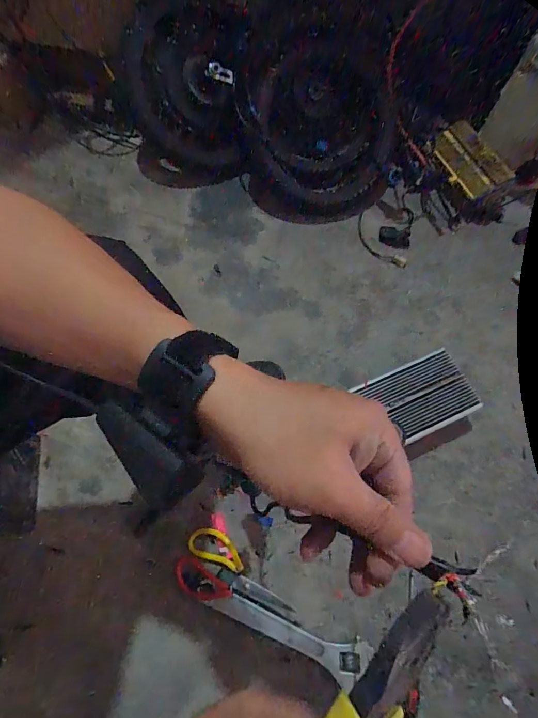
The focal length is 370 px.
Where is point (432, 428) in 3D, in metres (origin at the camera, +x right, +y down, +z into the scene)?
(0.308, 0.131, 0.702)

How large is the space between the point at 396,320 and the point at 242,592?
24.74 inches

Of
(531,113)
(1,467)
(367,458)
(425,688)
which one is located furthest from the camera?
(531,113)

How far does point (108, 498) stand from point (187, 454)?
1.981 ft

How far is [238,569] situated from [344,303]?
0.58 m

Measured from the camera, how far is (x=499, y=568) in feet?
2.25

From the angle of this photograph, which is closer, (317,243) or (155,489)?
(155,489)

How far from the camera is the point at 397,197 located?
94.7cm

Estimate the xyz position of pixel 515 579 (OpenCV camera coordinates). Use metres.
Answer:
(0.450, 0.403, 0.680)

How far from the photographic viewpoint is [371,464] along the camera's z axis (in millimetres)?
194

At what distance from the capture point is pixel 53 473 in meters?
0.72

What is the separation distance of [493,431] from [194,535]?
0.63 m

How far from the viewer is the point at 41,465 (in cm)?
71.9

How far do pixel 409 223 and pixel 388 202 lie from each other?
0.08m

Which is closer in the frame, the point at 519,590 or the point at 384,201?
the point at 519,590

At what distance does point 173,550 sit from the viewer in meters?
0.68

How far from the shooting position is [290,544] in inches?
26.71

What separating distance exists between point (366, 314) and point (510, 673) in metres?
0.69

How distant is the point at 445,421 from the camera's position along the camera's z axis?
70.7cm

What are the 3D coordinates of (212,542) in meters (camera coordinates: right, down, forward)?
(-0.102, 0.334, 0.677)

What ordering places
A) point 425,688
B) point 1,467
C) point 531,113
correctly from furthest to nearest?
point 531,113
point 1,467
point 425,688

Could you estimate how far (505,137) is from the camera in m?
0.87

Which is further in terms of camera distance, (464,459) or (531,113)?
(531,113)
